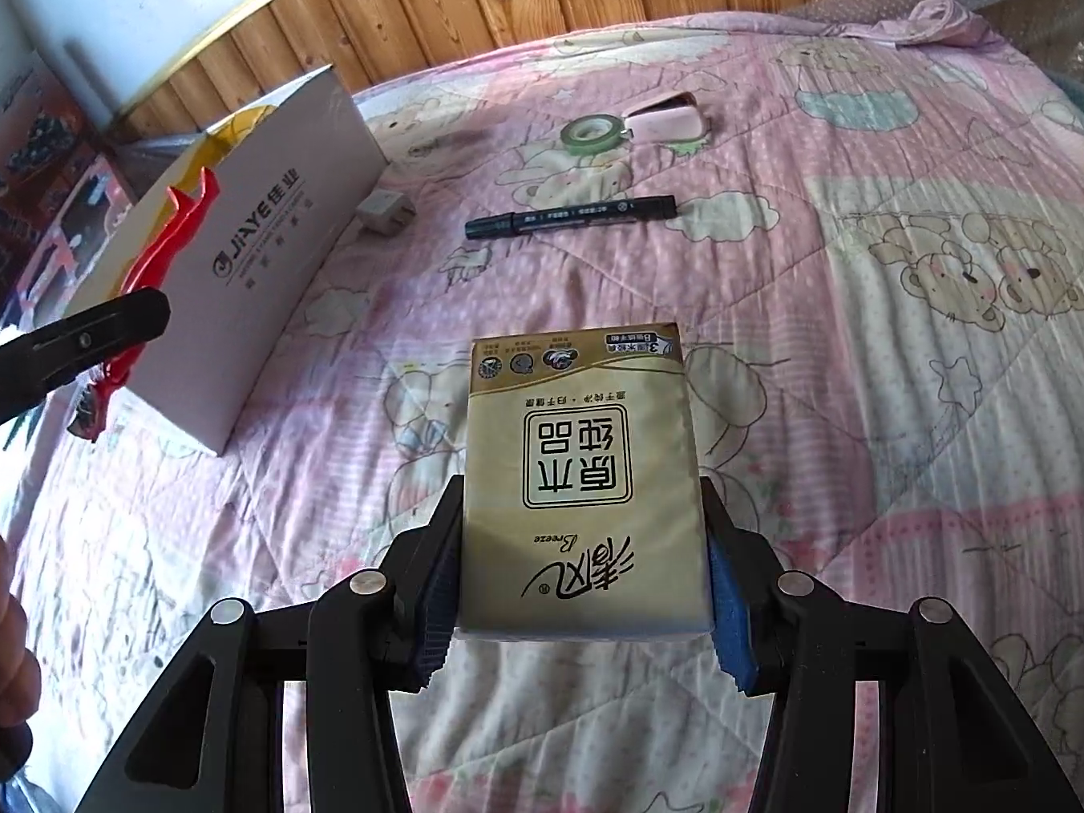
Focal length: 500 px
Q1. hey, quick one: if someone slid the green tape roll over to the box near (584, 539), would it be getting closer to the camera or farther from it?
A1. closer

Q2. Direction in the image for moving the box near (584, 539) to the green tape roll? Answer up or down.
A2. up

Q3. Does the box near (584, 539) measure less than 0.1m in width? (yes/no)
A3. yes

